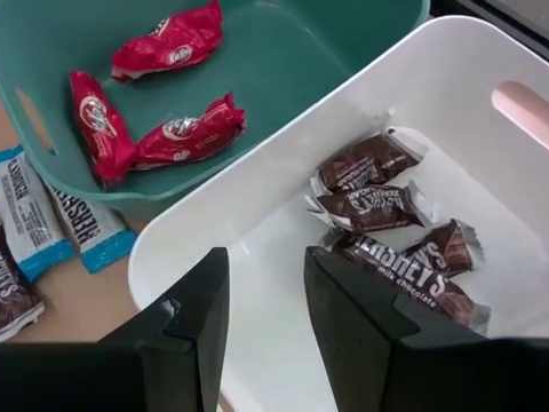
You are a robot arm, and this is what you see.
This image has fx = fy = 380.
**Where would the red candy bar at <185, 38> land, bottom or top, once the image is given a quarter-turn counterclockwise?
[A] top
[B] bottom**
B

**Pulling the white basket at <500, 182> to centre it in the picture: is the leading edge its right or left side?
[A] right
[B] left**
B

**After mirroring the image top-to-bottom, on which side of the gripper, right or left, would the red candy bar sit?
[A] right
[B] left**
B

